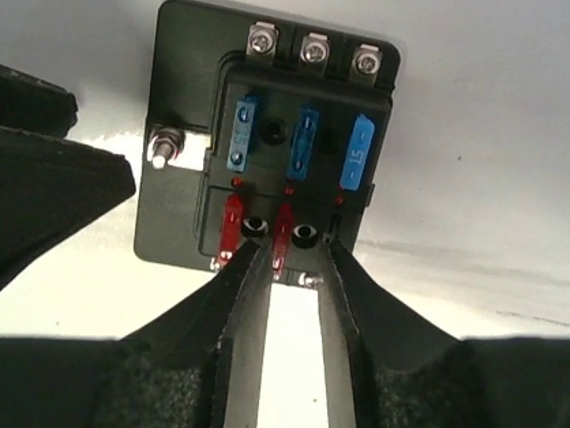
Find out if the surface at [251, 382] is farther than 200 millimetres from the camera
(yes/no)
No

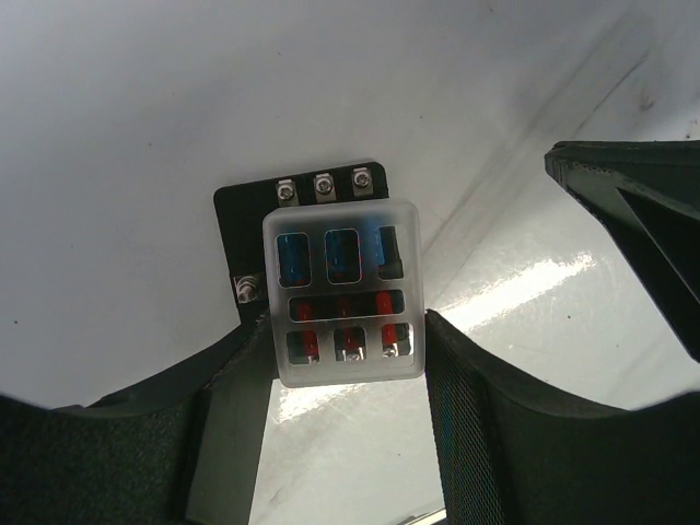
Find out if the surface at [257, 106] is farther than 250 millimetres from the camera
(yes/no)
No

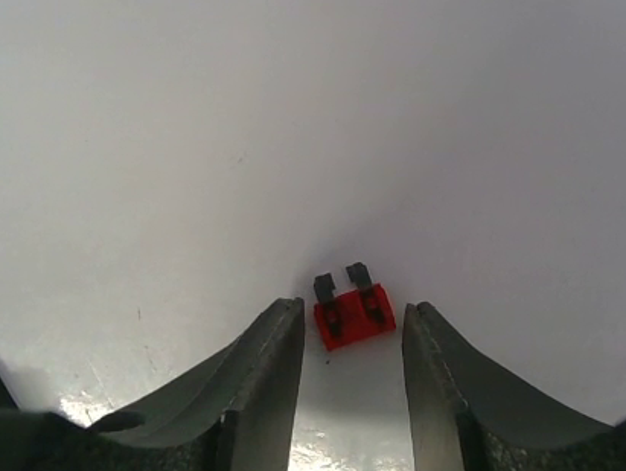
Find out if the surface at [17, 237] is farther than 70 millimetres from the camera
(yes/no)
Yes

